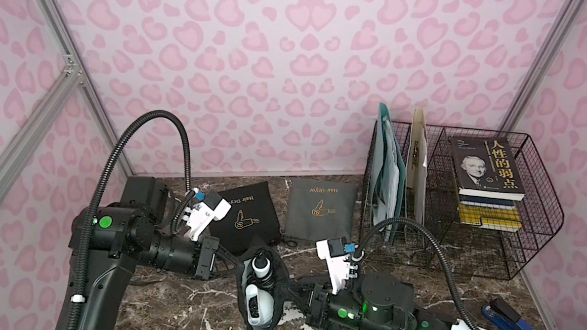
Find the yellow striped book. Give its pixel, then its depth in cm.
(504, 213), 96.0 cm
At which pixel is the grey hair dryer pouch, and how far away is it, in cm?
(317, 210), 113.6 cm
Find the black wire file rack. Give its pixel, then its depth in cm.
(473, 198), 92.0 cm
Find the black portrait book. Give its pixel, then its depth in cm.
(488, 168), 93.6 cm
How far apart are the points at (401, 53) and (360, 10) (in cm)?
16.2
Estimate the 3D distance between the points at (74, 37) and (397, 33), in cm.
80.6
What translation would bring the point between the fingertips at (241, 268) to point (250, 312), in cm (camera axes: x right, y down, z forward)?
1.3, 8.4, 1.9
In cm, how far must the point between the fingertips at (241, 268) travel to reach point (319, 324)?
16.4
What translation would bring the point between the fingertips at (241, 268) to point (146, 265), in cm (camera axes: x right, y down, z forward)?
-12.8, -2.2, -10.1
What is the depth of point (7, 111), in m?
0.749
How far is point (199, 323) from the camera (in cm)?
91.3
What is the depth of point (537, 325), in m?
0.905
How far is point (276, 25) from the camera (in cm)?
91.7
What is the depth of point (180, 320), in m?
0.922
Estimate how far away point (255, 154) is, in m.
1.216
